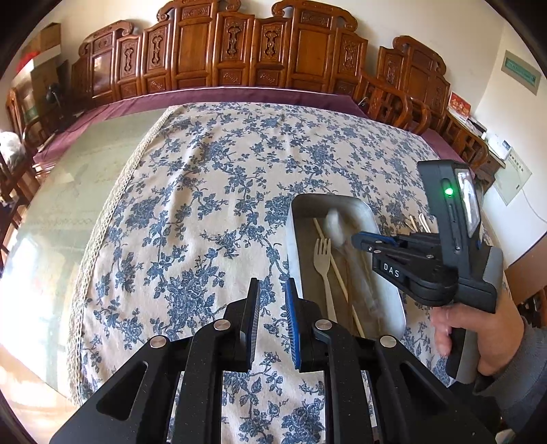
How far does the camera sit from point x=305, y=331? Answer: 0.082 m or so.
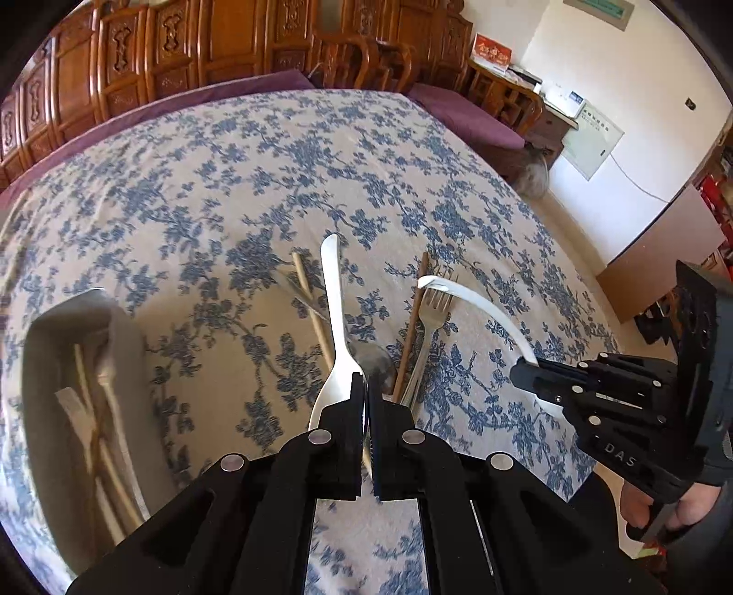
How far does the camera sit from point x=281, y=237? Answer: 0.253 m or so.
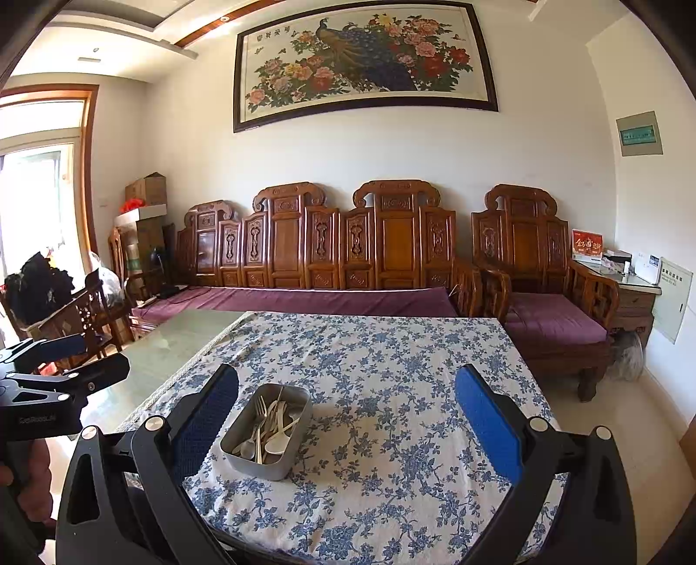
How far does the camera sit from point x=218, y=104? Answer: 1.542 m or so.
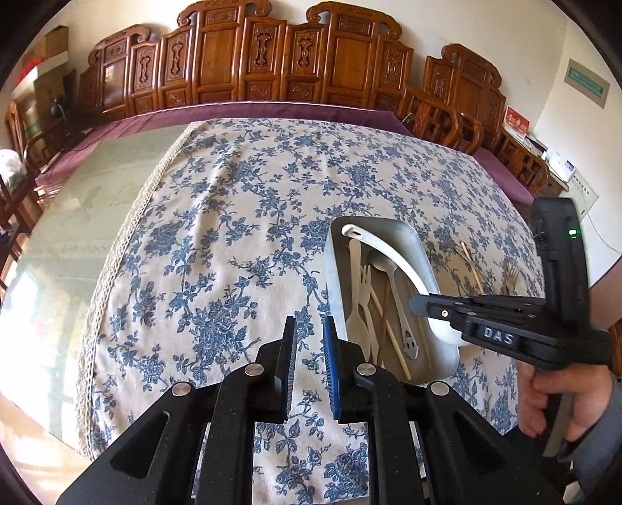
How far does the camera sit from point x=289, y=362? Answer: 0.088 m or so.
